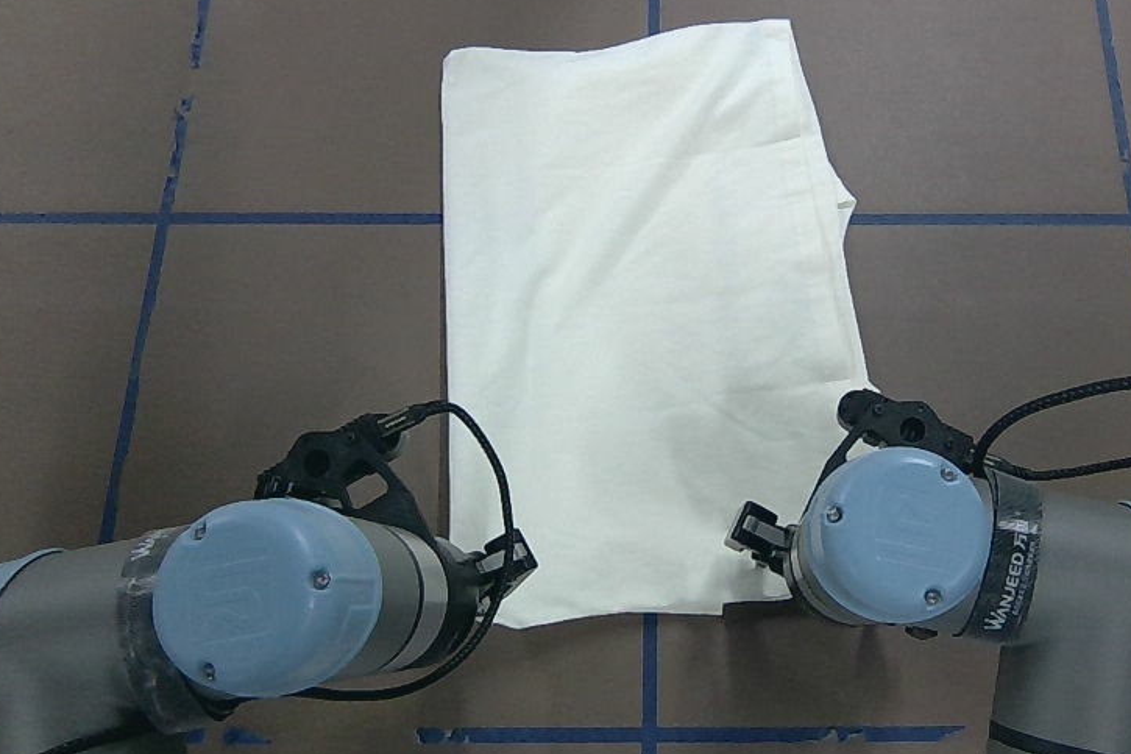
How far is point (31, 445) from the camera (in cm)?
82.5
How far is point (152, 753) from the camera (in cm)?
45.4
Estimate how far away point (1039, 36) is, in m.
0.973
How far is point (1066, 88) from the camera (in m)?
0.949
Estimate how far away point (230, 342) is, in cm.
85.8
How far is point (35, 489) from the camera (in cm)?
81.7
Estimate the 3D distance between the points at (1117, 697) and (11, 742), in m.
0.460
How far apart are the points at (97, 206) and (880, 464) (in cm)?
72.4
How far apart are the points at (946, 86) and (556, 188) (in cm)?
35.0
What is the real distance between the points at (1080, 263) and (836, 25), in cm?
29.9
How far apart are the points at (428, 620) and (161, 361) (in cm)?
44.4
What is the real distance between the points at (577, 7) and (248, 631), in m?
0.701
